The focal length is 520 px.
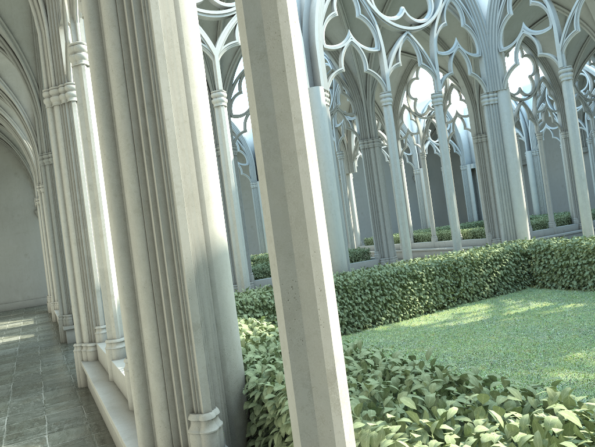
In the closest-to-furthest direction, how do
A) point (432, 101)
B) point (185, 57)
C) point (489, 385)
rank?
point (489, 385) → point (185, 57) → point (432, 101)

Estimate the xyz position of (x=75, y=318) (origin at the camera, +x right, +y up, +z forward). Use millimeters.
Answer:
(-3003, -1279, 6981)

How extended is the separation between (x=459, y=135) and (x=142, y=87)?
90.5ft

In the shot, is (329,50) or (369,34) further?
(369,34)

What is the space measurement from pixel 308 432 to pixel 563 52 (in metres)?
10.1

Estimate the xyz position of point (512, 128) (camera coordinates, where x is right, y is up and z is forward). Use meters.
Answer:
(4.51, 1.98, 10.80)

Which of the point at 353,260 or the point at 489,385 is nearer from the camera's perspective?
the point at 489,385

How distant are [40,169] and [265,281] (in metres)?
7.67

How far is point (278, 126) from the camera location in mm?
1548

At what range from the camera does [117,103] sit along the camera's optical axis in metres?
2.89

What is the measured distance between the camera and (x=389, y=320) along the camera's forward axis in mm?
8182

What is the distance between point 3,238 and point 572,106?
21.4 meters

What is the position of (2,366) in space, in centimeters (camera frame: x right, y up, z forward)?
(-527, -255, 919)

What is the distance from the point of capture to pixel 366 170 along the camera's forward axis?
591 inches

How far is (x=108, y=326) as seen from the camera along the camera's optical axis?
562 centimetres

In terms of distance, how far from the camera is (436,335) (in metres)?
6.83

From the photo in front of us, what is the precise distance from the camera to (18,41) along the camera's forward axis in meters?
10.6

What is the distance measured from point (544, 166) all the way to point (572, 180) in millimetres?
1574

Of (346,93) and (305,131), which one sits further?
(346,93)

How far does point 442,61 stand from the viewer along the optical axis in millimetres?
17421

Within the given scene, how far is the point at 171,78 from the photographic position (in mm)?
2856

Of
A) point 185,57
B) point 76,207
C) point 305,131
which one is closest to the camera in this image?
point 305,131

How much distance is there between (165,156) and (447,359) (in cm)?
419
